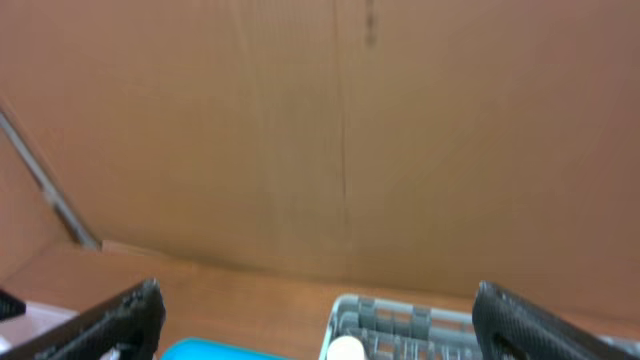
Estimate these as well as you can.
Give me the range from the camera to the brown cardboard wall seen at (340, 131). I need it in mm. Return JSON.
Answer: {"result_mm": 551}
Distance of the spot at pixel (498, 245) from the lens? I need it in mm. Return JSON.
Answer: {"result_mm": 590}
Tell me the distance from the camera to the spot at pixel (461, 337). I need it in mm. Return JSON.
Answer: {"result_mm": 548}
How far does the camera sit from the spot at pixel (390, 333)? I need it in mm. Return JSON.
Answer: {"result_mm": 600}
Where along the depth axis is the spot at pixel (294, 189), counting from the camera? I need it in mm. Return JSON.
Answer: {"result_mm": 644}
